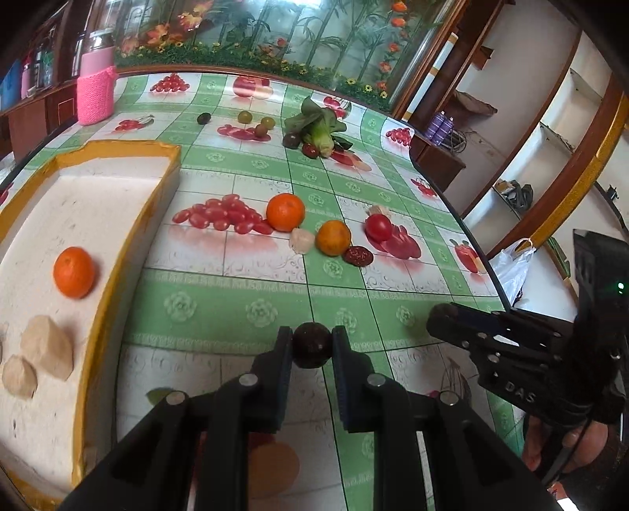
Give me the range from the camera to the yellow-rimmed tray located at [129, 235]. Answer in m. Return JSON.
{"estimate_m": 0.106}
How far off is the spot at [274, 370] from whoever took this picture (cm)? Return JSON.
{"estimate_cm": 7.9}
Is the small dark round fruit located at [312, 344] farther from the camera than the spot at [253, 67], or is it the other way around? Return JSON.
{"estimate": "spot at [253, 67]"}
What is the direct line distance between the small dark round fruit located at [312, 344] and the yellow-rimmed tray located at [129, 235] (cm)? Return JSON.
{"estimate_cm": 11.5}
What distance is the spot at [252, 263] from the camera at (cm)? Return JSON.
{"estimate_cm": 18.6}
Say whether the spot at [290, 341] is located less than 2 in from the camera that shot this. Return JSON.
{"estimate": false}
